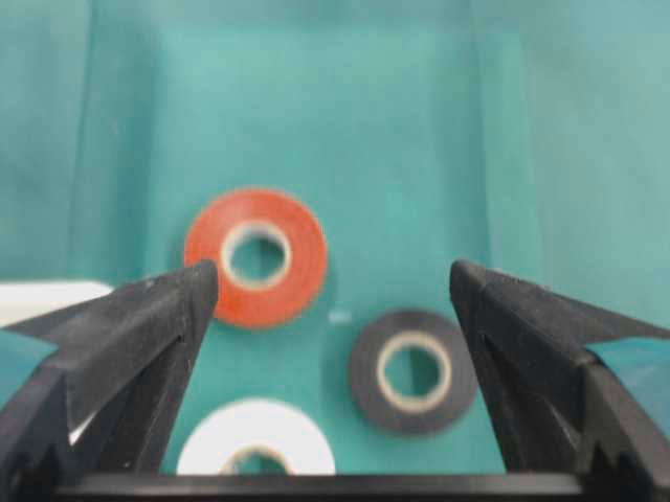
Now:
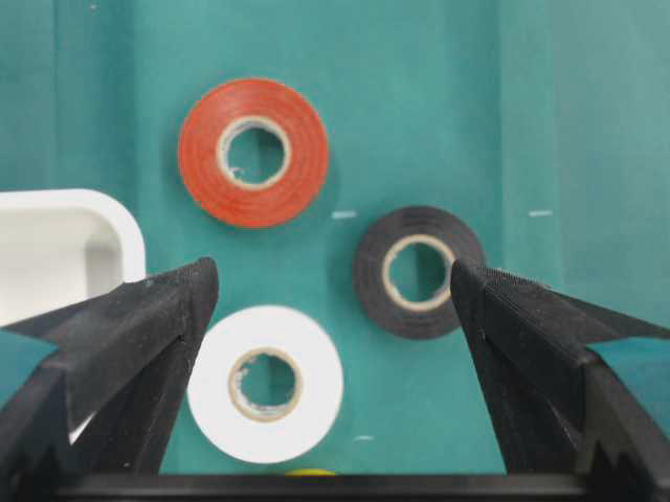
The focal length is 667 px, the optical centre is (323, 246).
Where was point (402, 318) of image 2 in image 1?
[397, 418]
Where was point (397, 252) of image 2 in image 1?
[391, 352]
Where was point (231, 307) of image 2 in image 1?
[227, 406]
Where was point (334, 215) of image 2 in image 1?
[330, 319]
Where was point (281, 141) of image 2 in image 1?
[281, 245]
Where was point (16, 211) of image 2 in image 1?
[25, 303]
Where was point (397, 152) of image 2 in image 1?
[390, 259]
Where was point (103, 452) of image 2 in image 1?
on the gripper
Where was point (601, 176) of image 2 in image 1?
[584, 286]
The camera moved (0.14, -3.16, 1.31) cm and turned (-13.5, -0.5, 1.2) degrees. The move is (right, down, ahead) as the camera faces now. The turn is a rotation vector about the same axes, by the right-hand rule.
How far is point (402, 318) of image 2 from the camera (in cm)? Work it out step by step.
Same point in image 1: (397, 418)
Lens distortion: small
Corrected for the turn = (397, 418) rotated by (13.5, 0.5, -1.2) degrees = (402, 256)
Disparity in y = 256 - 318 = -62 px
Pixels from centre = 256 - 246 = 10 px
Depth = (focal length · move down - pixels from centre · move ahead) / disparity = (667 · (-3.16) - 10 · 1.31) / (-62) = (-2107.72 - 13.1) / (-62) = -2120.82 / (-62) = 34.2 cm
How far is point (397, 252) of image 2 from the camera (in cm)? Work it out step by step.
Same point in image 1: (391, 352)
Lens distortion: small
Corrected for the turn = (391, 352) rotated by (13.5, 0.5, -1.2) degrees = (397, 192)
Disparity in y = 192 - 252 = -60 px
Pixels from centre = 192 - 246 = -54 px
Depth = (focal length · move down - pixels from centre · move ahead) / disparity = (667 · (-3.16) - (-54) · 1.31) / (-60) = (-2107.72 - (-70.74)) / (-60) = -2036.98 / (-60) = 33.9 cm
